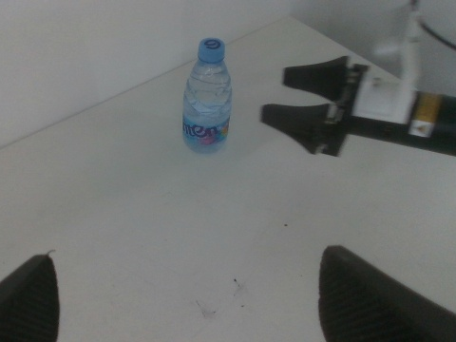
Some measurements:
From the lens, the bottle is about 54.2 centimeters away.
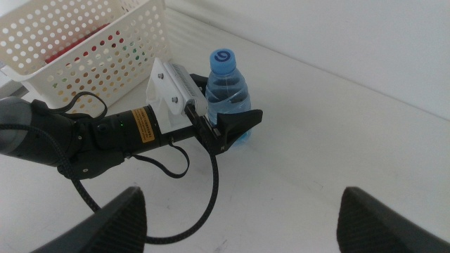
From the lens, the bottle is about 40.2 centimeters away.
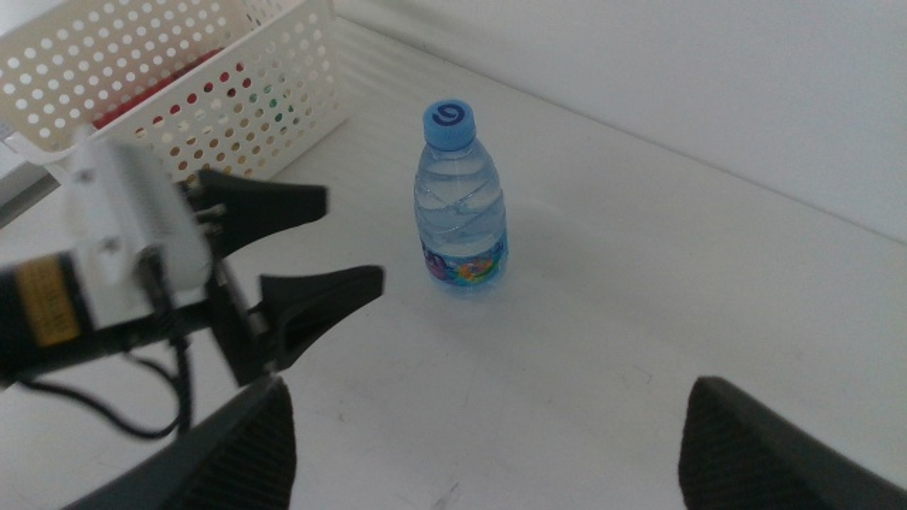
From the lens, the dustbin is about 49.6 centimeters away.
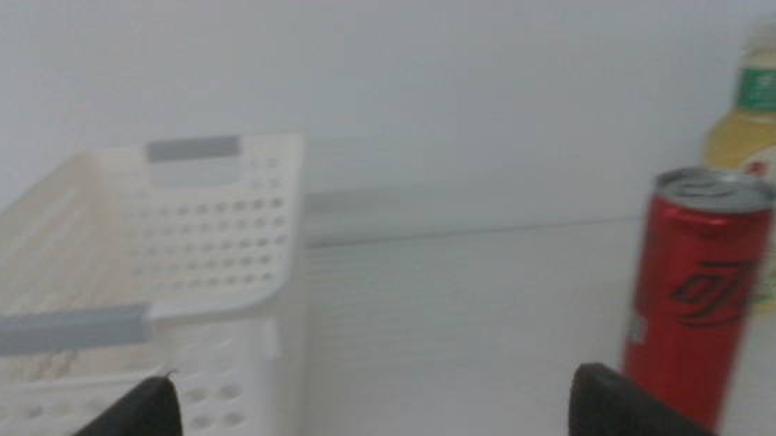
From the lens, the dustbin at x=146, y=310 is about 25.3 centimeters away.
